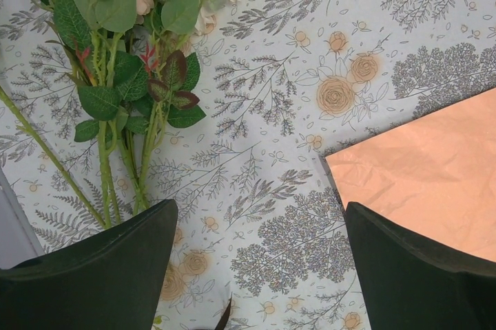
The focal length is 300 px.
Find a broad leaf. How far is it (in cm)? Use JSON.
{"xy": [100, 97], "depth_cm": 26.0}
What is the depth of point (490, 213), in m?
0.308
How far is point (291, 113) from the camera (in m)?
0.315
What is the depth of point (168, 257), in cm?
13.7
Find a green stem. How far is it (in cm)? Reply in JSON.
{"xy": [4, 99], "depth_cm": 31.1}
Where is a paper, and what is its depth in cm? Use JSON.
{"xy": [455, 174], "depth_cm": 30.4}
